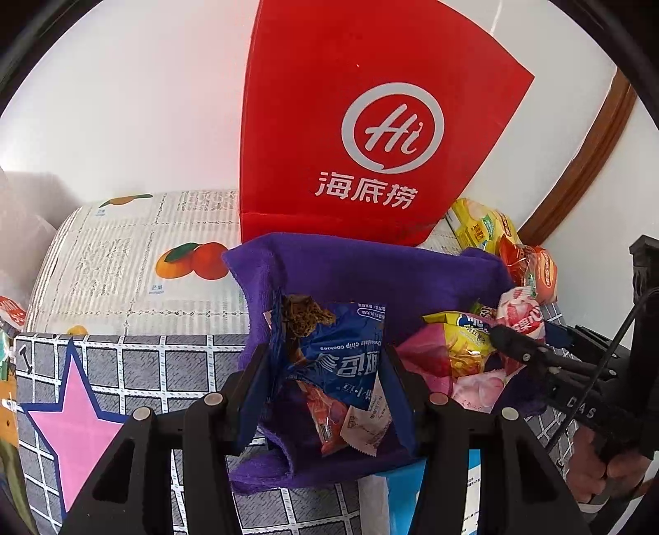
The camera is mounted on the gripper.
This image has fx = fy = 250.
Input: How far from the camera would you say point (440, 412) is?
Output: 6.6 centimeters
Input: Estimate the distance that separates point (227, 155) and point (328, 345).
Output: 27.4 centimeters
Input: What's the depth of point (141, 417) in this frame?
Output: 5.8 centimeters
Input: Is it the case that point (363, 454) is closer to the camera than point (346, 366)? (Y/N)
Output: N
Input: Of point (328, 345) and point (177, 417), which lies nearer to the camera?
Output: Point (177, 417)
Input: Depth to point (227, 155), please.
Output: 26.5 centimeters
